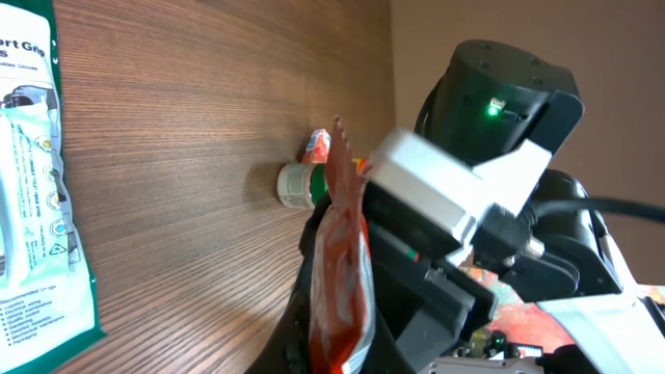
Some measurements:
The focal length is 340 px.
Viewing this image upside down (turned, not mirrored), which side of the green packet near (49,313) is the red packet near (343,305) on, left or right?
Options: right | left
left
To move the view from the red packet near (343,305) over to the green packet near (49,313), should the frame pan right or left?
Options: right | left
left
